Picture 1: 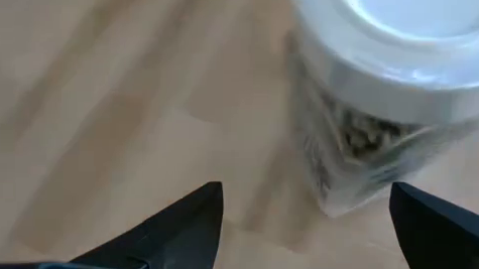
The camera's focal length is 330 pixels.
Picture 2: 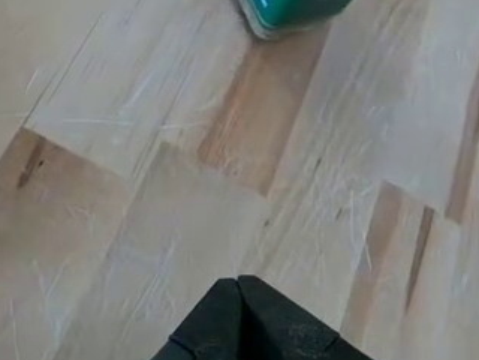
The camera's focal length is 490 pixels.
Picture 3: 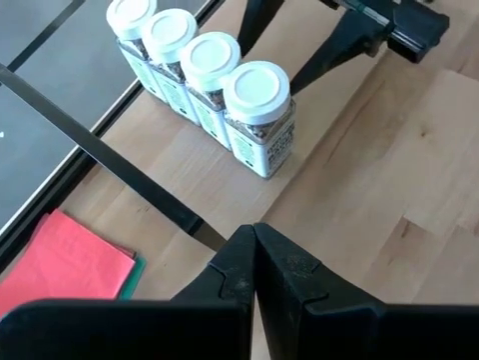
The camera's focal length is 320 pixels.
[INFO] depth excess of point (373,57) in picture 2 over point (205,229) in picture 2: 5.9 cm
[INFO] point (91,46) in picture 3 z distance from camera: 157.9 cm
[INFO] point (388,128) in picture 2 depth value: 21.8 cm
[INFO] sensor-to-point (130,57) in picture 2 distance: 17.7 cm
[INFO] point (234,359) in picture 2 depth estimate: 6.6 cm
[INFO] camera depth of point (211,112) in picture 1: 17.2 cm
